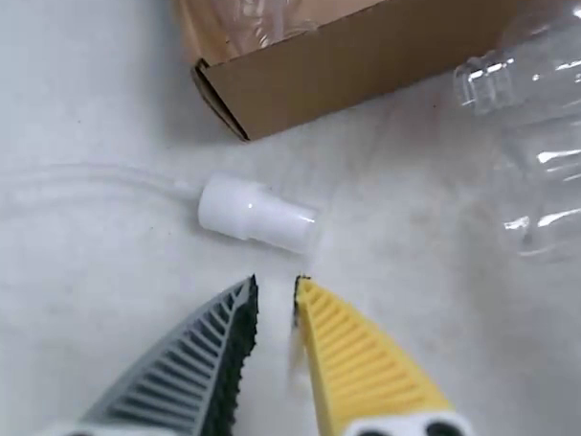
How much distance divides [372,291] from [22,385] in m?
0.140

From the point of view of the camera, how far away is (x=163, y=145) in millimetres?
183

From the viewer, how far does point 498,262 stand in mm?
143

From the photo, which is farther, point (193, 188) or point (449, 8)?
point (193, 188)

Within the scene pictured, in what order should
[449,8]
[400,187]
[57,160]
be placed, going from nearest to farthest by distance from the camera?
[449,8], [400,187], [57,160]

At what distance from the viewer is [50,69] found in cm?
20.9

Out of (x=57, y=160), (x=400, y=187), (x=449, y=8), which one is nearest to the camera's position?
(x=449, y=8)

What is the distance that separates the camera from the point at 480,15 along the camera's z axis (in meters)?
0.137

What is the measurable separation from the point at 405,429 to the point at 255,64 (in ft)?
0.342

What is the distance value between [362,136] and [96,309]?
123 millimetres

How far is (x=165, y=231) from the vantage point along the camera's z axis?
6.77 inches

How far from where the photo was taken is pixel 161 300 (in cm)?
16.5

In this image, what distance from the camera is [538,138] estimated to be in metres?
0.151

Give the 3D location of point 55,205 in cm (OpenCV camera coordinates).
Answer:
(-10.1, -0.5, 18.7)

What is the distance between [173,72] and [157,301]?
10.0cm

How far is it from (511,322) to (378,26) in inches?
3.96

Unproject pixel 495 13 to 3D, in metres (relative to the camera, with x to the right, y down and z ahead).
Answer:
(0.065, -0.065, 0.139)

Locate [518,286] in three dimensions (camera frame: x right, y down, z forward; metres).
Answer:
(0.073, 0.022, 0.140)

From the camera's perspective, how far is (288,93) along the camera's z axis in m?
0.150

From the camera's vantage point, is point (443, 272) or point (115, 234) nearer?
point (443, 272)

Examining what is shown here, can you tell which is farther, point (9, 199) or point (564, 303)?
point (9, 199)

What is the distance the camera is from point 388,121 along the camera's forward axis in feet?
0.538

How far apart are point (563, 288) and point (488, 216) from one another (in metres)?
0.032
